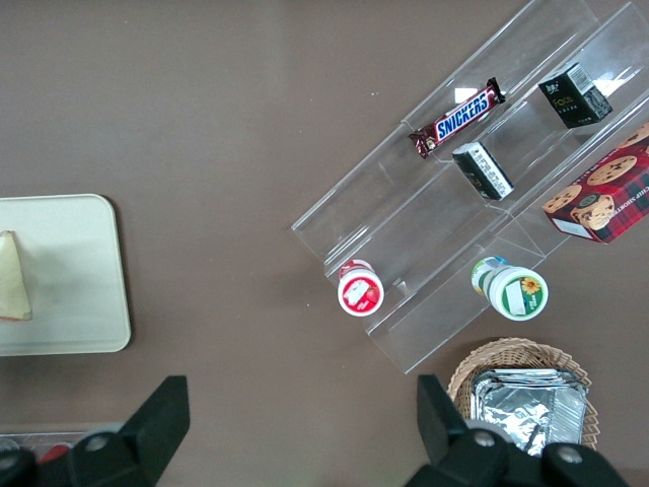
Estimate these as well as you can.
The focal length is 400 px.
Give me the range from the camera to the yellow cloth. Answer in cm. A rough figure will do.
not found
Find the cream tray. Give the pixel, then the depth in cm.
(70, 275), 64 cm
